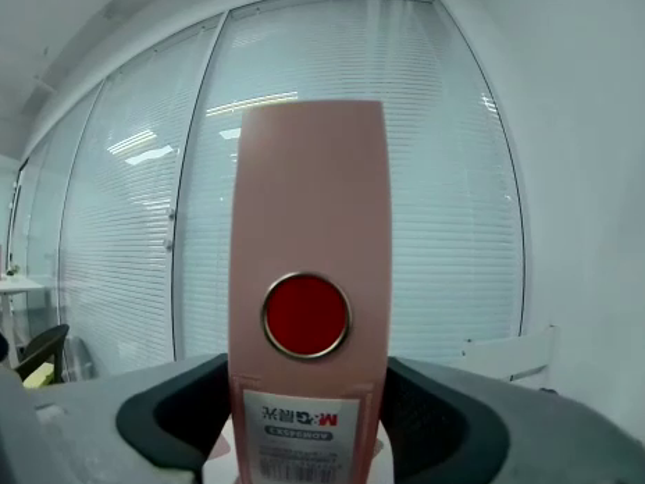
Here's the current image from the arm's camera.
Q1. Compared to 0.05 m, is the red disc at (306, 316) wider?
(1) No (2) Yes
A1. (1)

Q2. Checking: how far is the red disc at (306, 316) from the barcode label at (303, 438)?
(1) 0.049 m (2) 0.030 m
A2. (1)

